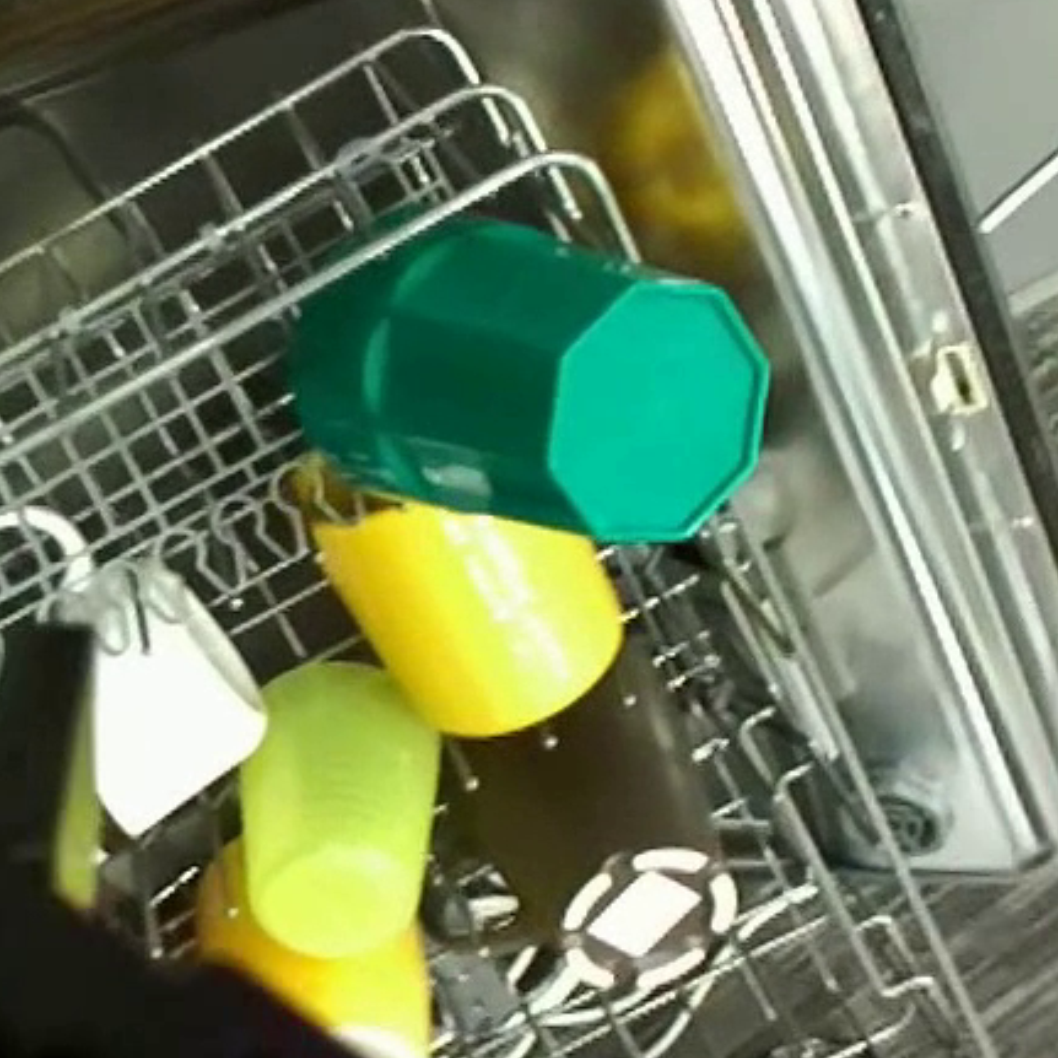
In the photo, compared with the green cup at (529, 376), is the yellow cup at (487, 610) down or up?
down
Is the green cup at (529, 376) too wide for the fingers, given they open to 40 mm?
yep
